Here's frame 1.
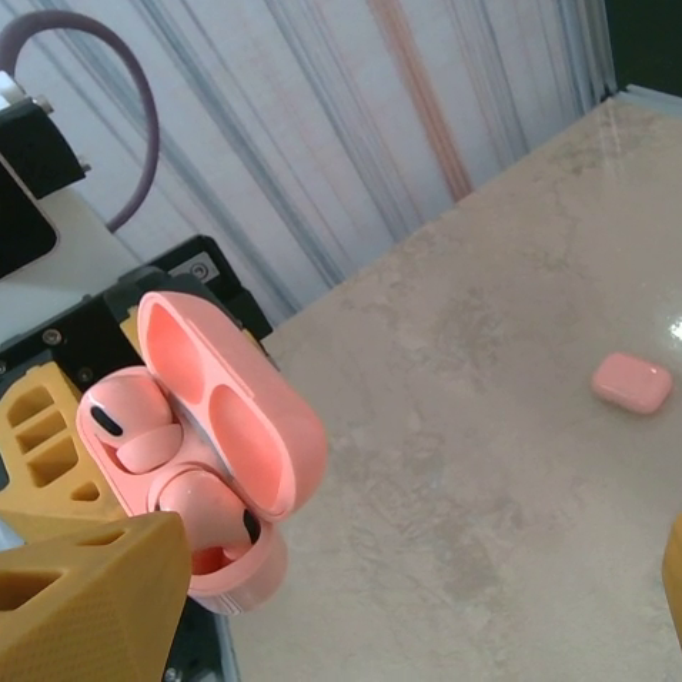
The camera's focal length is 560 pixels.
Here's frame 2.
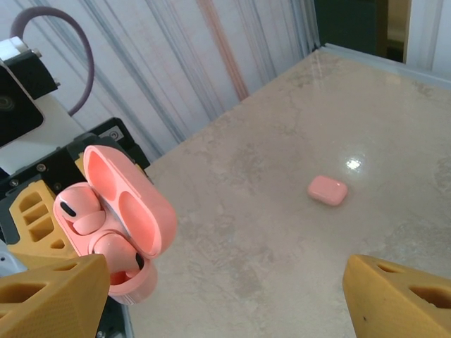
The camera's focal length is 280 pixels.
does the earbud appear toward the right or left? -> left
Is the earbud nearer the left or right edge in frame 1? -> left
